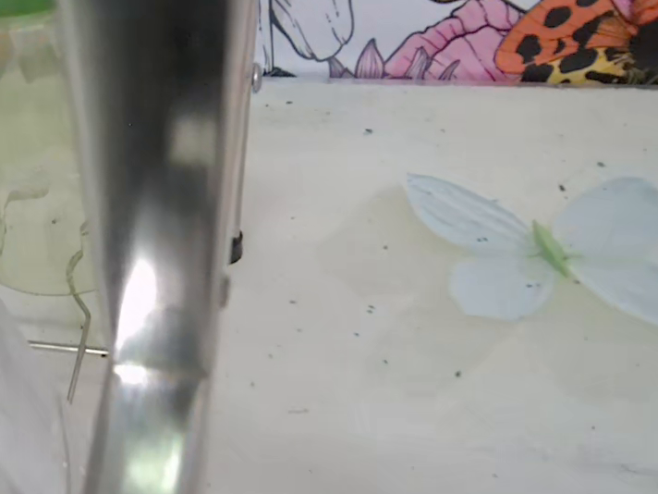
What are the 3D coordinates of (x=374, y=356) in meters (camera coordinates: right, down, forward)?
(0.015, 0.041, 0.265)

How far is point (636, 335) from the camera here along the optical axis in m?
0.292

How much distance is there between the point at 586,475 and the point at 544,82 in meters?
0.250

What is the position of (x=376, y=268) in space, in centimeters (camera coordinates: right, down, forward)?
(1.6, 1.0, 29.7)

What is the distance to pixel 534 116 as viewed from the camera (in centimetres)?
38.1

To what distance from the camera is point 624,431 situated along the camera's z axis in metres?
0.261

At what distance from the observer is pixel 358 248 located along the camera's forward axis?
0.303m

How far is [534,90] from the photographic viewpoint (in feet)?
1.299

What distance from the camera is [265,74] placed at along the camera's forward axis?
1.375ft

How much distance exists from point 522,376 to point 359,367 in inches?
2.24

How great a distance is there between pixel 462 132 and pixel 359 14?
92 mm

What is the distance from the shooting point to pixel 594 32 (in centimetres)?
41.9

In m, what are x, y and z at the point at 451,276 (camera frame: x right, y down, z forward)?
(0.046, 0.013, 0.299)

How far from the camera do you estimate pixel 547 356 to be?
0.278m

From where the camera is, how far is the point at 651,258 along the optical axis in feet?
1.055
